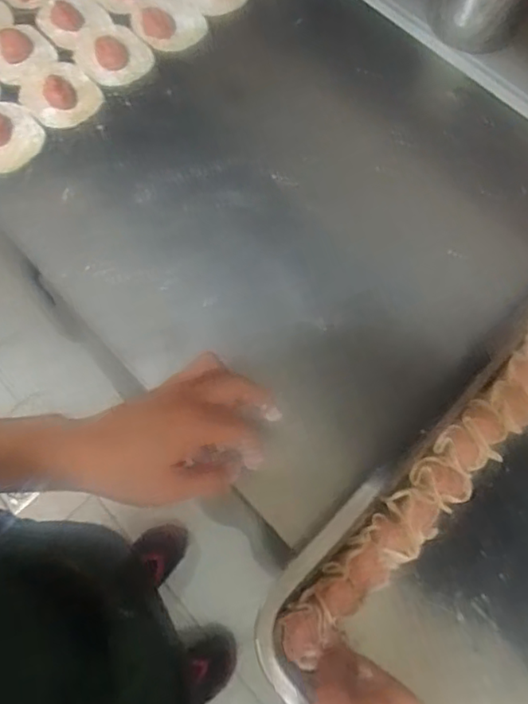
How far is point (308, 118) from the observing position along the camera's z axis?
0.605 m

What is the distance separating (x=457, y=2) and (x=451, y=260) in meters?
0.294

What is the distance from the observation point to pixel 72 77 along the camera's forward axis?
1.984 feet

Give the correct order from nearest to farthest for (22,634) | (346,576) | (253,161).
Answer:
(22,634) → (346,576) → (253,161)

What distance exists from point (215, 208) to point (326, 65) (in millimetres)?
211

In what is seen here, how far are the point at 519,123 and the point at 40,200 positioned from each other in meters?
0.497

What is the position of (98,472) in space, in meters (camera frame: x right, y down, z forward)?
(-0.103, 0.072, 0.391)

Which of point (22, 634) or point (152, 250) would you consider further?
point (152, 250)

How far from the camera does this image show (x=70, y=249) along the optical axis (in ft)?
1.828

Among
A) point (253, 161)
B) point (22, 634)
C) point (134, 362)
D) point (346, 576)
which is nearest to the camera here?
point (22, 634)

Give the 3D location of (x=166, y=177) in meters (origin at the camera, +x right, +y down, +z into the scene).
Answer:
(-0.098, -0.175, 0.579)

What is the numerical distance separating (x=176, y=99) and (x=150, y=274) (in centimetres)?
21.0

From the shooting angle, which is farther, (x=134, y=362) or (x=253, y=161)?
(x=253, y=161)

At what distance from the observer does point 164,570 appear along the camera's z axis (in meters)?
1.240

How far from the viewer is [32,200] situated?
1.870 ft

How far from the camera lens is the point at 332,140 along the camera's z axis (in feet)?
1.967

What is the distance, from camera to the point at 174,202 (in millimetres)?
572

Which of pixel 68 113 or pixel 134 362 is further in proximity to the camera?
pixel 68 113

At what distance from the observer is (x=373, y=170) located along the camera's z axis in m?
0.595

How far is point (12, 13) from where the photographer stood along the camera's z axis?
2.087 ft

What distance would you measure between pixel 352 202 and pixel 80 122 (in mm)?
295

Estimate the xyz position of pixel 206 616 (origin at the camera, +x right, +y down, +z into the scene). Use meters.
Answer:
(-0.107, 0.482, 1.228)

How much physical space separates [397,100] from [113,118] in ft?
0.994
